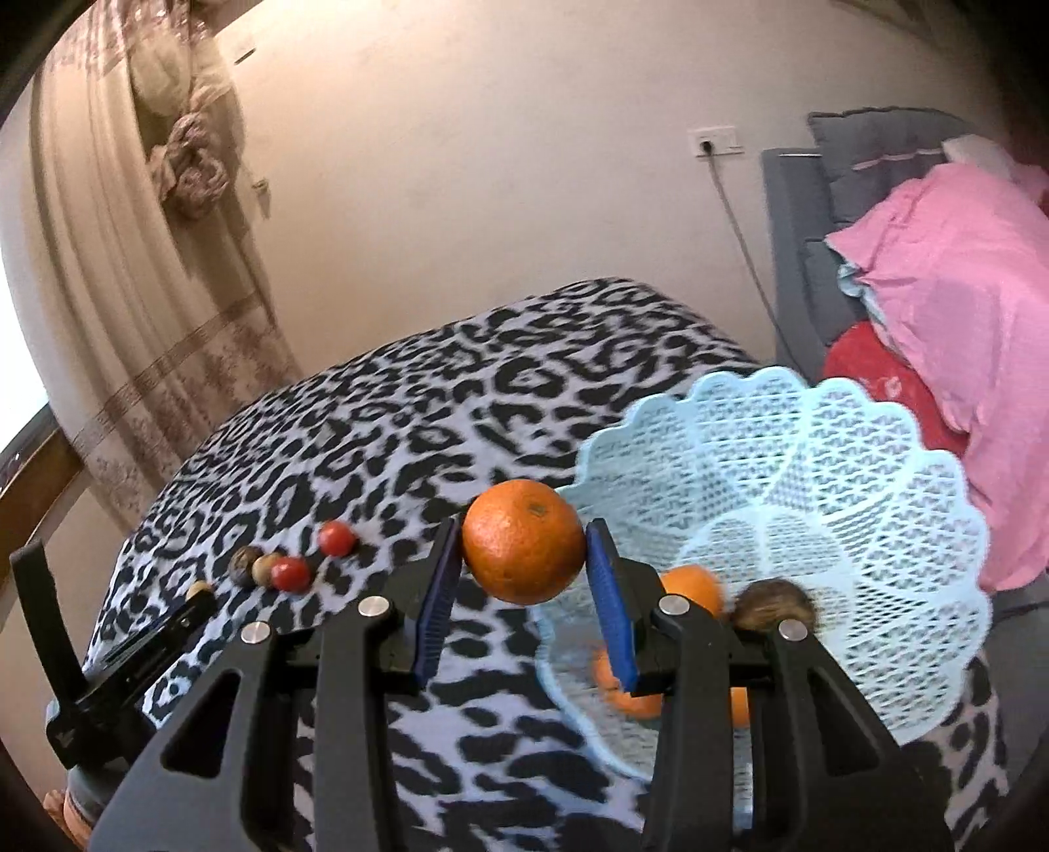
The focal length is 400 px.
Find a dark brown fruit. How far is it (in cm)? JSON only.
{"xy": [762, 605], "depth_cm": 13.6}
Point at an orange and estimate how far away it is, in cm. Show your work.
Pixel: (522, 537)
Edges: (477, 497), (566, 586)
Size in the image = √((566 − 477)² + (586 − 497)²) = 126 px
Real size ≈ 3.7 cm
Distance from the camera = focal length × real size ÷ size in the image = 400 × 3.7 ÷ 126 = 11.7 cm
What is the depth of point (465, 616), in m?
0.20
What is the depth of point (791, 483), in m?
0.19
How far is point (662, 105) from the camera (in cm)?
83.5
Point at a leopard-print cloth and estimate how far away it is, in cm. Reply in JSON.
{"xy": [387, 442], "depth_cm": 35.3}
